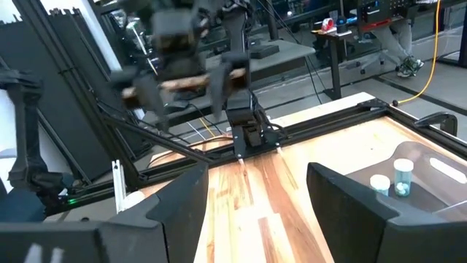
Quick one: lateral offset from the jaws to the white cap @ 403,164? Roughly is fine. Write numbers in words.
Right by two hundred fifty-nine millimetres
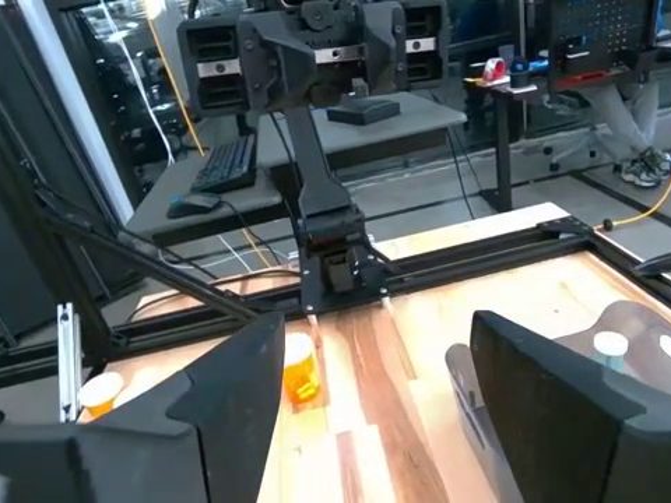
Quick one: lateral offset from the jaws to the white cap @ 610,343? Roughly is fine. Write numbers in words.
Right by two hundred twenty-five millimetres
